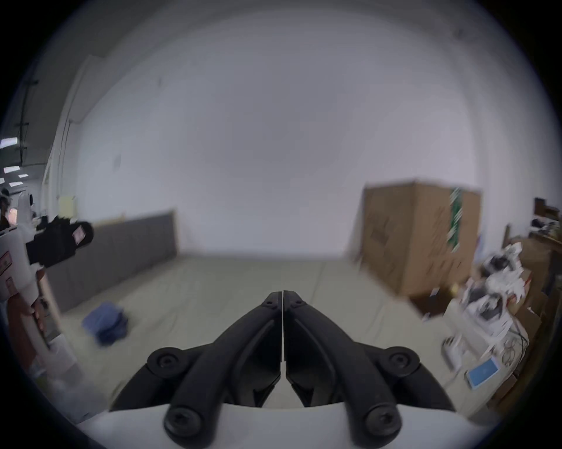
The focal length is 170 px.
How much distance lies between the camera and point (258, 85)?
1014mm

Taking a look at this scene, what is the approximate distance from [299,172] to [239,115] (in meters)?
0.658

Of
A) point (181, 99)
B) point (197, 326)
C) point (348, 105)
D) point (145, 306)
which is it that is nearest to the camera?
point (197, 326)

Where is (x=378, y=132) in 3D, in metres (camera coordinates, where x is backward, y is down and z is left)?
(-0.979, -0.686, -0.724)

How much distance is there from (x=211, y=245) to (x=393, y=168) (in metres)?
1.558

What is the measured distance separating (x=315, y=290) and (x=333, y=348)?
749mm

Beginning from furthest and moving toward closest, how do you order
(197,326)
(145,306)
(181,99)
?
1. (181,99)
2. (145,306)
3. (197,326)

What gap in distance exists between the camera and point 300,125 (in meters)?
1.054

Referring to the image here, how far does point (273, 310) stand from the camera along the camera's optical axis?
85 mm

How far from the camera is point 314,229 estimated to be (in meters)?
1.176

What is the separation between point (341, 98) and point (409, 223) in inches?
40.85

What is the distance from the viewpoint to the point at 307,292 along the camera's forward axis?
725mm

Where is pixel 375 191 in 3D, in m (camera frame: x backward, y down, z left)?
(-0.891, -0.200, -0.574)

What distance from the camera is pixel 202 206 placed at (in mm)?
1245

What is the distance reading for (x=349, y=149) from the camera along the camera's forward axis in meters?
1.043

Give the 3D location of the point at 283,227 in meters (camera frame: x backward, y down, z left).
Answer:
(-1.200, 0.020, -0.019)

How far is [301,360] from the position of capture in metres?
0.068

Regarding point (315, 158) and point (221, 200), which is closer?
point (315, 158)

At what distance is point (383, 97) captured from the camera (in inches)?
35.03

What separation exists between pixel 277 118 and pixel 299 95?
257 mm

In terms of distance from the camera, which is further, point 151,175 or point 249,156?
point 151,175

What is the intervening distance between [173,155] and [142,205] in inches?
24.63
